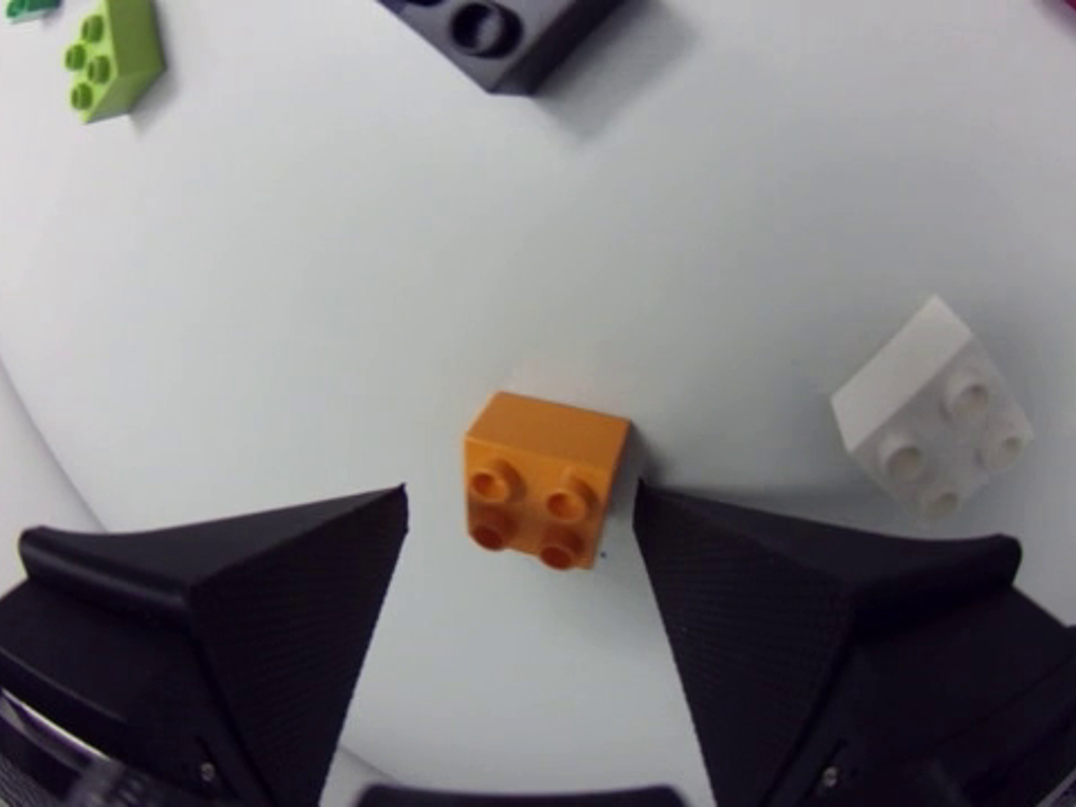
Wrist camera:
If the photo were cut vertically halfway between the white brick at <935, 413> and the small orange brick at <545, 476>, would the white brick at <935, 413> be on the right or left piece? right
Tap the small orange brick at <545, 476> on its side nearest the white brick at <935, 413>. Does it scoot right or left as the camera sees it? left
